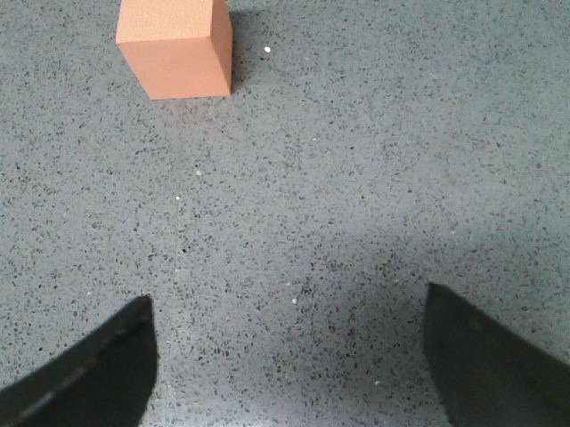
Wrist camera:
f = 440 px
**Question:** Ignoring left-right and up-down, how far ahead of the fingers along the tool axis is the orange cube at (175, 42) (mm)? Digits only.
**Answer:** 192

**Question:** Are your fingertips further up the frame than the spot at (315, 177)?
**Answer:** no

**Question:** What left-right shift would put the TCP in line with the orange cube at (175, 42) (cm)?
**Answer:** 7 to the left

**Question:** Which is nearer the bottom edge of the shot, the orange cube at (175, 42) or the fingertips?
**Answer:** the fingertips

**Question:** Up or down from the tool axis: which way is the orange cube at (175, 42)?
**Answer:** up

